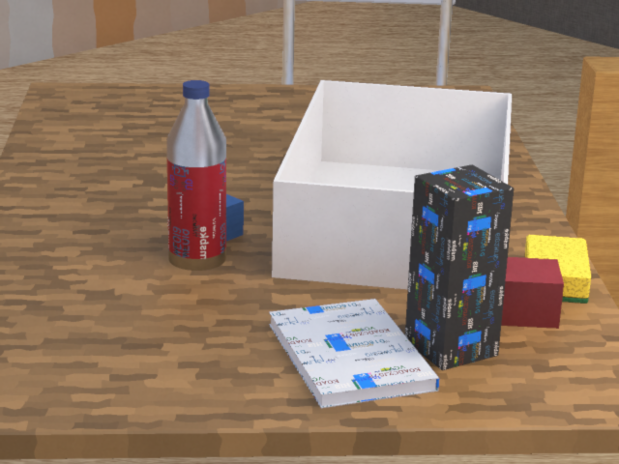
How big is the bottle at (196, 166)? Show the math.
True size: about 22.2 cm
Edges: (196, 80), (196, 270)
Size in pixels = 270 - 80 = 190 px
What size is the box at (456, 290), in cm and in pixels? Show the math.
True size: about 20.5 cm
Edges: (452, 367), (465, 166)
Size in pixels = sqrt((465 - 452)^2 + (367 - 166)^2) = 201 px
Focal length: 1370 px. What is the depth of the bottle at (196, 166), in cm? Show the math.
Depth = focal length * true size / size in pixels = 1370 * 22.2 / 190 = 160.1 cm
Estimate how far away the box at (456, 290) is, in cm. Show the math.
Depth = focal length * true size / size in pixels = 1370 * 20.5 / 201 = 139.7 cm
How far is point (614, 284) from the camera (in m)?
3.326
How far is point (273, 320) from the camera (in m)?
1.469
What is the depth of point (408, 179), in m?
1.873
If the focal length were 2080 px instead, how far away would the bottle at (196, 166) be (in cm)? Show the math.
Depth = focal length * true size / size in pixels = 2080 * 22.2 / 190 = 243.0 cm
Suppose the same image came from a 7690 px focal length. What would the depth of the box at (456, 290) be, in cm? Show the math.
Depth = focal length * true size / size in pixels = 7690 * 20.5 / 201 = 784.3 cm
